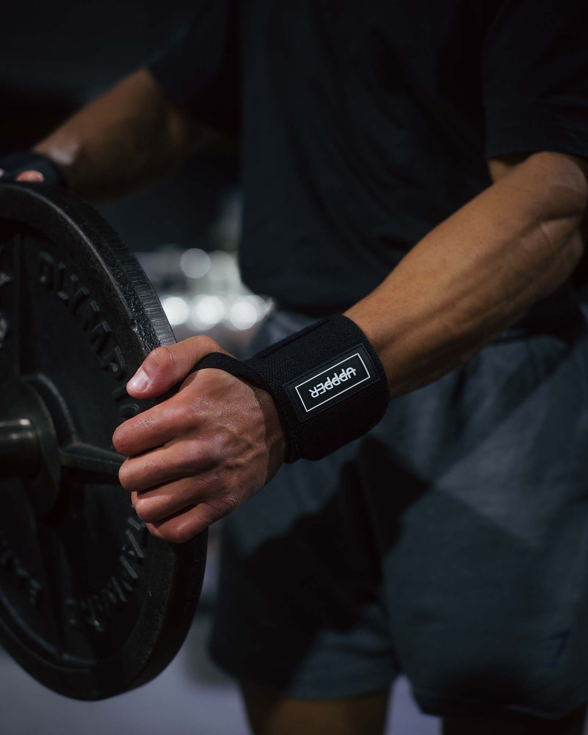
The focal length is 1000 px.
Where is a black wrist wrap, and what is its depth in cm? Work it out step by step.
Pixel: (317, 385)
Edges: (205, 355), (386, 404)
Span in the image = √((386 - 205)² + (404 - 355)²) = 188 px
Actual span ≈ 9.5 cm
Distance from the camera = focal length × actual span / span in the image = 1000 × 9.5 / 188 = 50.5 cm
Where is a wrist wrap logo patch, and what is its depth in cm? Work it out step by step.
Pixel: (331, 382)
Edges: (292, 404), (371, 361)
Span in the image = √((371 - 292)² + (404 - 361)²) = 90 px
Actual span ≈ 4.5 cm
Distance from the camera = focal length × actual span / span in the image = 1000 × 4.5 / 90 = 50.0 cm
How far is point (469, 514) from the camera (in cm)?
66.8
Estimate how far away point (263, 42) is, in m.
0.748
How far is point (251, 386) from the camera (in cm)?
48.7
